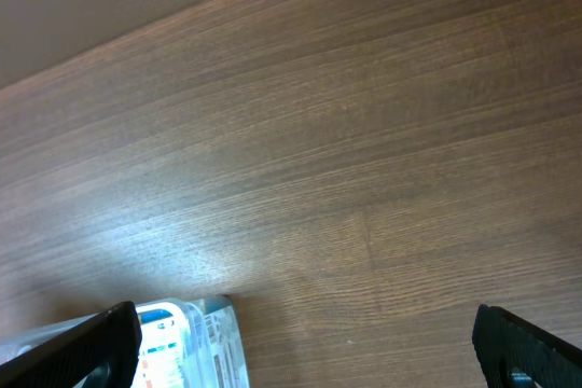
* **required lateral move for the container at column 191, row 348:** Left
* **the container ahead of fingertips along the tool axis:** 124 millimetres
